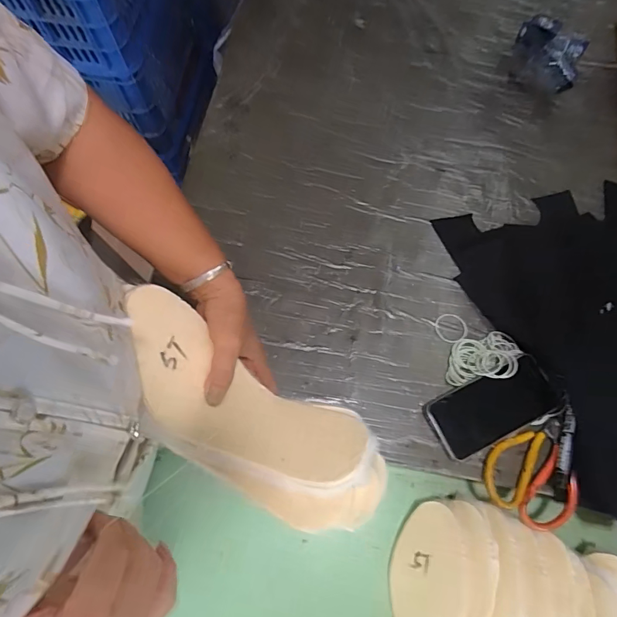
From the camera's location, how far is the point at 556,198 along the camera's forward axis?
0.639 metres

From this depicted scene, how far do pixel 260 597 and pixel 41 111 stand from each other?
0.538m

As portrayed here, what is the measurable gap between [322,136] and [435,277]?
28.0 cm

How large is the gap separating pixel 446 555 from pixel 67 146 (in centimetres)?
55.6

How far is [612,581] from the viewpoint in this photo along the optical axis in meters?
0.467

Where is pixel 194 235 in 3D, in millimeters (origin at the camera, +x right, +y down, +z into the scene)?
(-109, -70, 398)

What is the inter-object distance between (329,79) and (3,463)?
71.1cm

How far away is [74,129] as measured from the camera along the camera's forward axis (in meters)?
0.335

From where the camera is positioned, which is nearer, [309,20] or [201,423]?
[201,423]

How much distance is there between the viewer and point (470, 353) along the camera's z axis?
546mm

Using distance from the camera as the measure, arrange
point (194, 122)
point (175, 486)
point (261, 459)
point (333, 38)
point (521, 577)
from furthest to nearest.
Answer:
point (194, 122)
point (333, 38)
point (175, 486)
point (521, 577)
point (261, 459)

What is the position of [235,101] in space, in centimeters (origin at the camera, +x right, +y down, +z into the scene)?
(-11.7, -33.0, 66.5)

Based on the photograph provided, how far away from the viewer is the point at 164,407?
0.350 meters

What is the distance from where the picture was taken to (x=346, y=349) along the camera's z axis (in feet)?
1.789

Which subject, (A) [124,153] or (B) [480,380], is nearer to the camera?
(A) [124,153]

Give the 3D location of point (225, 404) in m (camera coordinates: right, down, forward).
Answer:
(-0.076, 0.087, 0.381)

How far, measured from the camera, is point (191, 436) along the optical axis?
0.357 metres

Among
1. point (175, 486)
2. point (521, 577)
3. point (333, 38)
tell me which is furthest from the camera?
point (333, 38)

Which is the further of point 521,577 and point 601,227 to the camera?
point 601,227

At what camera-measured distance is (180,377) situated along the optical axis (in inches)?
14.33

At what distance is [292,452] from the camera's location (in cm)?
33.3

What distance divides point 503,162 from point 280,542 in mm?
636

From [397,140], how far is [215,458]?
54.6cm
